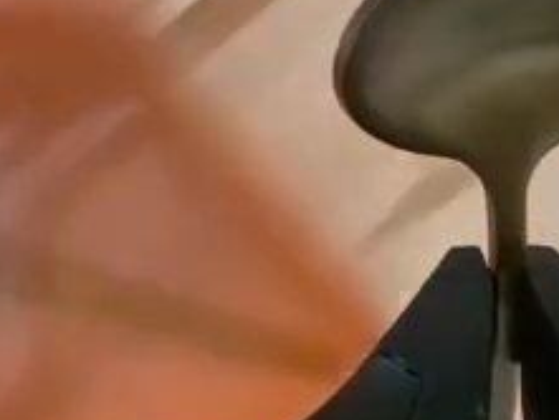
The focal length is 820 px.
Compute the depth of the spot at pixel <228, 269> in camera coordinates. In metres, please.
About 0.291 m
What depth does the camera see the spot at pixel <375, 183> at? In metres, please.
About 0.299 m
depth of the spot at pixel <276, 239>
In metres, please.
About 0.293 m
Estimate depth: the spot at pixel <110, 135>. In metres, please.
About 0.268 m
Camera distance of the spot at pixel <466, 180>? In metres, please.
About 0.308 m
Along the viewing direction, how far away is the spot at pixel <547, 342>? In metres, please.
About 0.076 m
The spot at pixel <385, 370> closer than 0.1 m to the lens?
Yes
